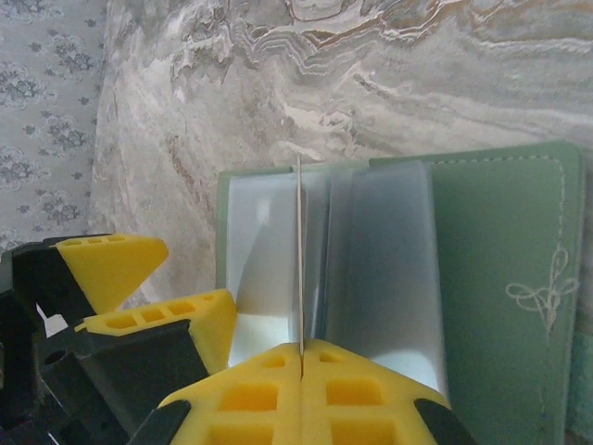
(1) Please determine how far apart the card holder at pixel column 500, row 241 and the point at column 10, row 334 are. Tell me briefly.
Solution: roughly 19.4 centimetres
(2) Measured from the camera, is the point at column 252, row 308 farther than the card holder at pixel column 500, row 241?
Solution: yep
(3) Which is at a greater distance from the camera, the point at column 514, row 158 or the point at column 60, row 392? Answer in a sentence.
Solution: It's the point at column 60, row 392.
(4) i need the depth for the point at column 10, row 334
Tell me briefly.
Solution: Around 15.7 centimetres.
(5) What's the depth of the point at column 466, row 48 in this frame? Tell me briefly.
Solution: Maybe 10.1 centimetres.
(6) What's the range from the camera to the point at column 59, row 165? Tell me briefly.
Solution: Estimated at 53.7 centimetres.
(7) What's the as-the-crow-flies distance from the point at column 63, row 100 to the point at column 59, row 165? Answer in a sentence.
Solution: My estimate is 9.5 centimetres.
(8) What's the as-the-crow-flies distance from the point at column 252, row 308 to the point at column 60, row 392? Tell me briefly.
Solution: approx 7.2 centimetres
